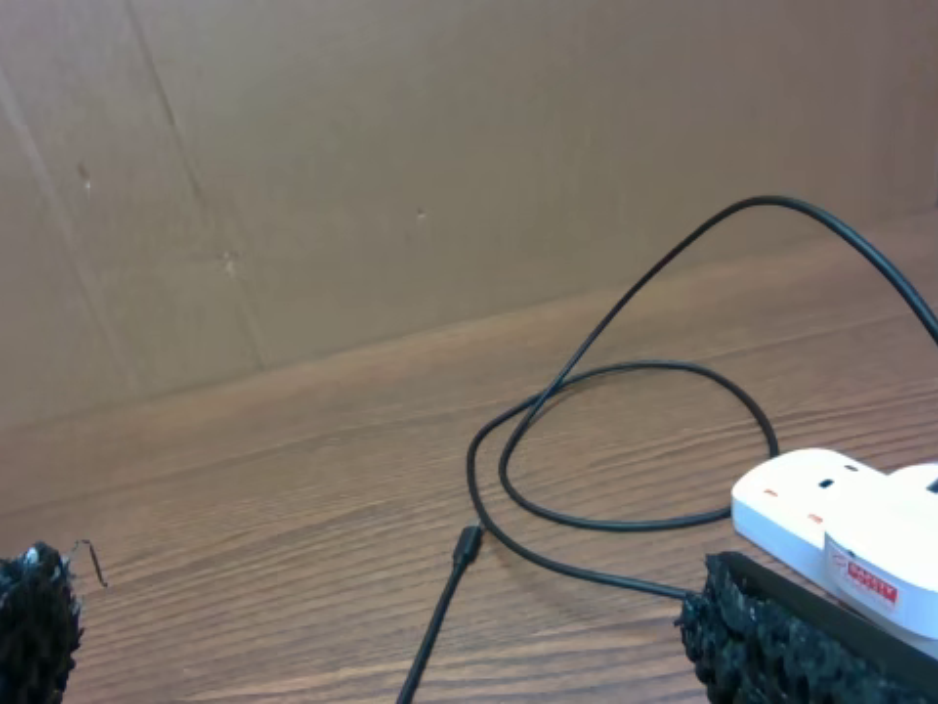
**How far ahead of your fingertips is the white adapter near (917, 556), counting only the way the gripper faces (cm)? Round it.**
10 cm.

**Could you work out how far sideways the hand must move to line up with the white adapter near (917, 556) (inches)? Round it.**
7 in to the right.

